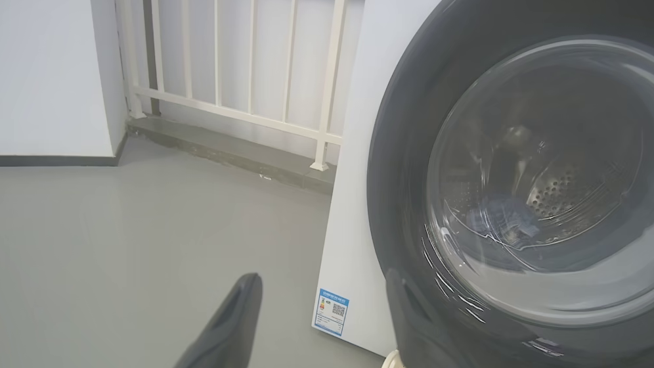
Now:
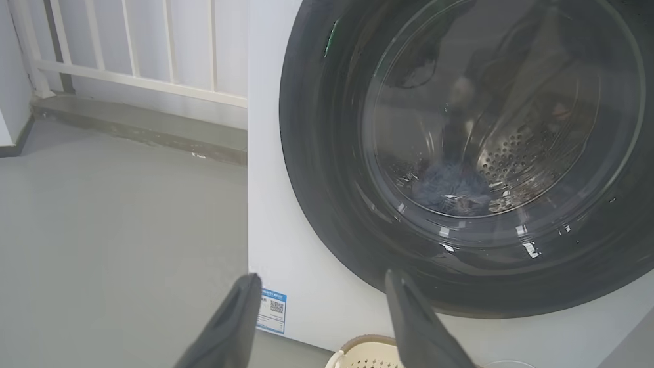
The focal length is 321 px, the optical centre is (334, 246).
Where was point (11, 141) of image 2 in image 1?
[112, 153]
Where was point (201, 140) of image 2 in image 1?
[268, 164]
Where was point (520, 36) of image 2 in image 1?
[570, 100]
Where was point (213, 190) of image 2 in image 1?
[276, 208]
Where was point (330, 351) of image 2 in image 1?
[383, 356]
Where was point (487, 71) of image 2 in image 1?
[542, 125]
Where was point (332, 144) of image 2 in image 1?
[408, 175]
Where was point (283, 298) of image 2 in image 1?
[345, 302]
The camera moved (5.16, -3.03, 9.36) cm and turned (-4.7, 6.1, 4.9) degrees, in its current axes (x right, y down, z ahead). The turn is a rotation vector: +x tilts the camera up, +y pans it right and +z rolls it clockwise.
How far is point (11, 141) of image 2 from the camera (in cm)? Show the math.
In image 1: (112, 153)
Lens distortion: too large to triangulate
Depth ≈ 119.0 cm
